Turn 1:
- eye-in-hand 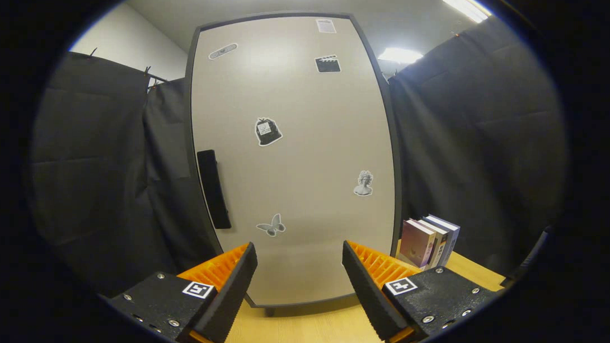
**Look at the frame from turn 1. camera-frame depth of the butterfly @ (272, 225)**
roughly 0.29 m

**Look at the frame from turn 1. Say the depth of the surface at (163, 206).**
roughly 0.88 m

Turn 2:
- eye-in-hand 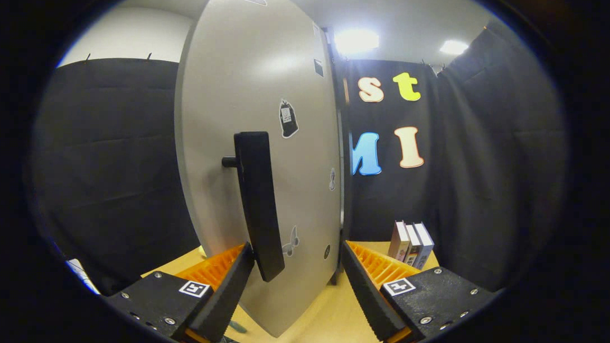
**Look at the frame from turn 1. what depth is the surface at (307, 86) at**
roughly 0.27 m

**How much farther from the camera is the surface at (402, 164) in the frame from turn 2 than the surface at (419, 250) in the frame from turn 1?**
0.72 m

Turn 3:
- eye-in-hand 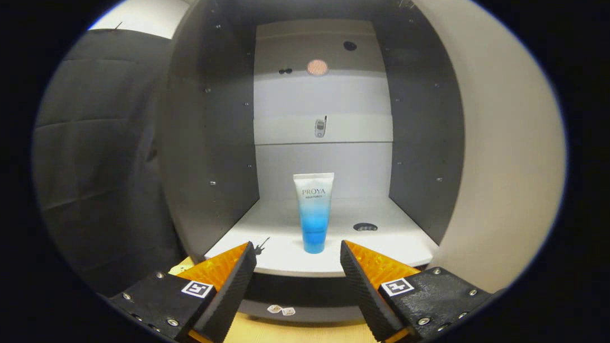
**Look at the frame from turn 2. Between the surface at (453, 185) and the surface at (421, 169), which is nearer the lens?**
the surface at (453, 185)

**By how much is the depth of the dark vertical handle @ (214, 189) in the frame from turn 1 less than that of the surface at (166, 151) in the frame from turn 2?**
0.65 m

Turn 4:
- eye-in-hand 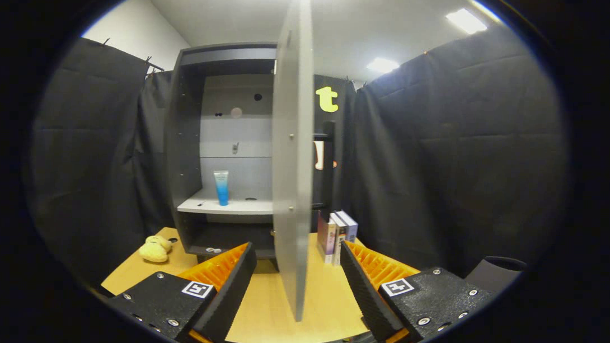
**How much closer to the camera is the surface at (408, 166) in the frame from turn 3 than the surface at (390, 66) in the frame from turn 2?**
0.76 m

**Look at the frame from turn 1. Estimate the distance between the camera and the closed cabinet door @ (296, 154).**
roughly 0.28 m

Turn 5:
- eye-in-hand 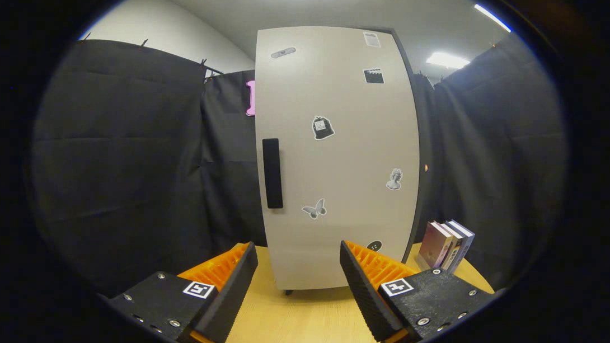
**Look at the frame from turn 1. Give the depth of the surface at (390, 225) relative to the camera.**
roughly 0.32 m

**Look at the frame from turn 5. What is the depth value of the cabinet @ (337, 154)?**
roughly 0.32 m

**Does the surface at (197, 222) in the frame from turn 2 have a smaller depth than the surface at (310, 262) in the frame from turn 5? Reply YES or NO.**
YES

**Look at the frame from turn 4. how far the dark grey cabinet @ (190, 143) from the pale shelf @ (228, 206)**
roughly 0.32 m

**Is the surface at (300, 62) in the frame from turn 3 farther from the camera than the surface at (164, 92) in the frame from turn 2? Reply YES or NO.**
NO

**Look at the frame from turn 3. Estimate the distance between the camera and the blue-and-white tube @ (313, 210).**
roughly 0.22 m

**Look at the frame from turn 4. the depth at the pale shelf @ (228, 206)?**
roughly 0.54 m

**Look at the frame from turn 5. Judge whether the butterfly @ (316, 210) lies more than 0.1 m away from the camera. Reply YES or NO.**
YES

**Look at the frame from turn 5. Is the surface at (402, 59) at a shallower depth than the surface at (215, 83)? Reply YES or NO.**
YES

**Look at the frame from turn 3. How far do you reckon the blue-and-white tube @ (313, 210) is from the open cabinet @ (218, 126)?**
roughly 0.21 m

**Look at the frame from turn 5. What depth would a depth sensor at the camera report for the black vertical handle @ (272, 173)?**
roughly 0.31 m

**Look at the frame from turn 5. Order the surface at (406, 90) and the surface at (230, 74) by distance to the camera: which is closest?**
the surface at (406, 90)

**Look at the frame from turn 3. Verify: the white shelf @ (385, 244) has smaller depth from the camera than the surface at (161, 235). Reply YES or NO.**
YES

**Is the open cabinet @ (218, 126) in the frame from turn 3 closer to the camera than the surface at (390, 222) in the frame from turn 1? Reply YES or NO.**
YES

